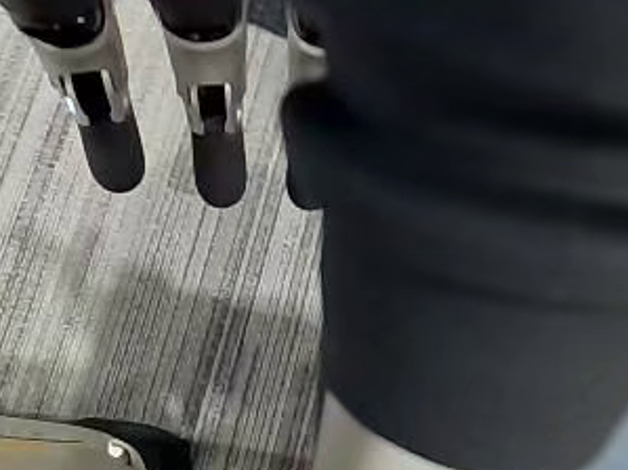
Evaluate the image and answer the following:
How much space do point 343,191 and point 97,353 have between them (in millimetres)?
463

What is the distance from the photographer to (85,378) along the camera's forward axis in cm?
47.9

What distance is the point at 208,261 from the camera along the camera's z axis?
536 mm

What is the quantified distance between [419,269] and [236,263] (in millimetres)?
479

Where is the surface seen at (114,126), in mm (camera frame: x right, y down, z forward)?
(-49, -26, 162)

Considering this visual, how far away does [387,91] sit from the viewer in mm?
64

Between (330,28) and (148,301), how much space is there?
47.3 cm

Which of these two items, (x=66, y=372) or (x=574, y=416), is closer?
(x=574, y=416)

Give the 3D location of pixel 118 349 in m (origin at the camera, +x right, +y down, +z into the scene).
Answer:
(-0.156, 0.091, 0.493)

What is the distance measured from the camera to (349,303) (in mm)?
78

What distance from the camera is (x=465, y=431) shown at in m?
0.073

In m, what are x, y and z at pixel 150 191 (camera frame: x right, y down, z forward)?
(-0.139, -0.034, 0.545)

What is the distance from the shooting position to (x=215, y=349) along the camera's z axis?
51.1 centimetres

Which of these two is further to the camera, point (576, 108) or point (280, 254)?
point (280, 254)

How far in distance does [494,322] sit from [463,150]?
1.9 centimetres

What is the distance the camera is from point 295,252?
557mm

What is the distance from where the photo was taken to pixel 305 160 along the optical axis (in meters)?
0.075

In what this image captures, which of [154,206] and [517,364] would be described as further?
[154,206]

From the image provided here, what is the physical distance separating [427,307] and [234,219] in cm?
49.1

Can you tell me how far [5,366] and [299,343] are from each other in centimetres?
23.3

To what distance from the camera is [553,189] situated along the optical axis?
6.1 cm
